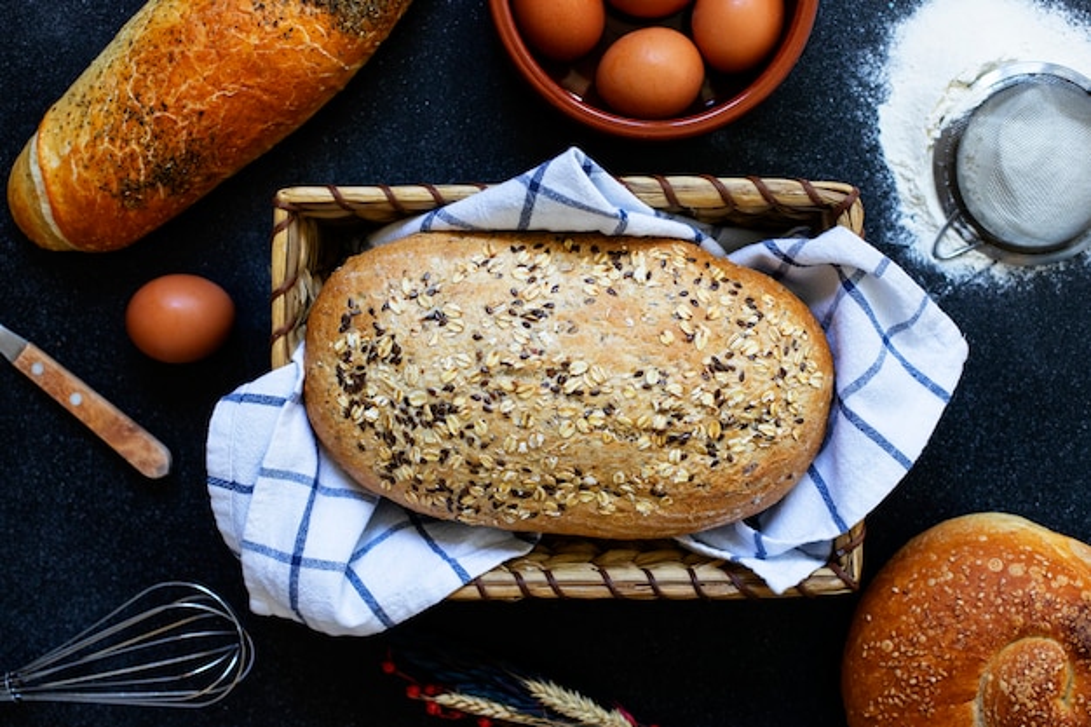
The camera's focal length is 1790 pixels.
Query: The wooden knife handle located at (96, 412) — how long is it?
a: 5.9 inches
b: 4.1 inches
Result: b
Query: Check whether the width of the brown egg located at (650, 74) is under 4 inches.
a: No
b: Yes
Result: b
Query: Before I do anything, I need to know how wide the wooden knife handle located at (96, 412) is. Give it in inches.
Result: 0.7 inches
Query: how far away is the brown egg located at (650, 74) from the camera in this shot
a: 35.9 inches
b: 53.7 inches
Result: a
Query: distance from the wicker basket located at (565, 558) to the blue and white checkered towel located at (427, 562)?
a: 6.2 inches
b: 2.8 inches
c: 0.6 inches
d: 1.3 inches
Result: b
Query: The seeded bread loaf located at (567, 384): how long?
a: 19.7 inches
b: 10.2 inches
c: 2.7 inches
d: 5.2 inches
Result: b
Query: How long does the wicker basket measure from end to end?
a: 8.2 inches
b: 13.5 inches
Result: b
